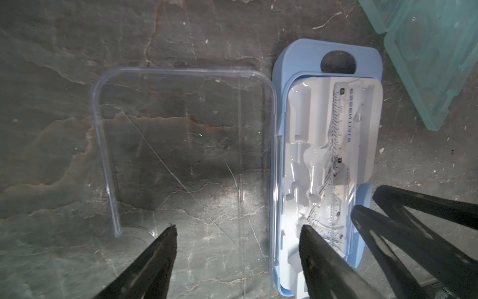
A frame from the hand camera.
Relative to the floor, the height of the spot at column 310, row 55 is 1.6 centimetres.
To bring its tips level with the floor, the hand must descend 3.4 centimetres.
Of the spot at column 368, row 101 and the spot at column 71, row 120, the spot at column 368, row 101 is higher.
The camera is 11.2 centimetres above the floor.
